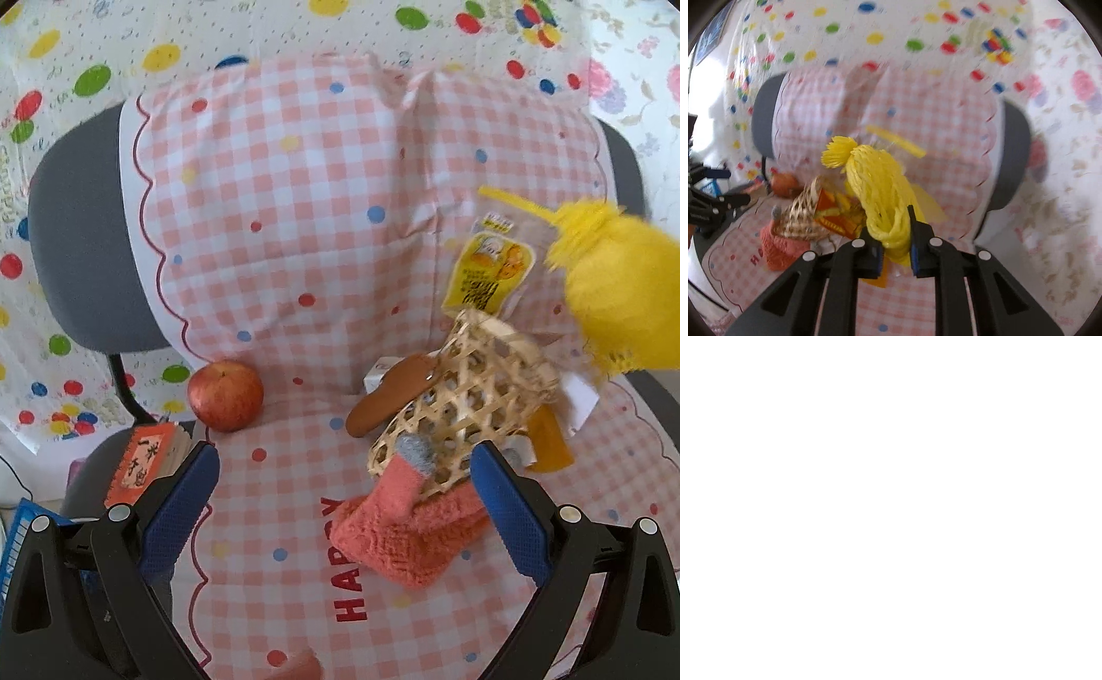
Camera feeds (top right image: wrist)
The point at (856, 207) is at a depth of 9 in.
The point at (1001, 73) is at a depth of 15 in.
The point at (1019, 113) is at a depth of 10 in.
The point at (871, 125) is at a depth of 12 in.
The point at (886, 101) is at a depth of 11 in.
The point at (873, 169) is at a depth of 5 in.
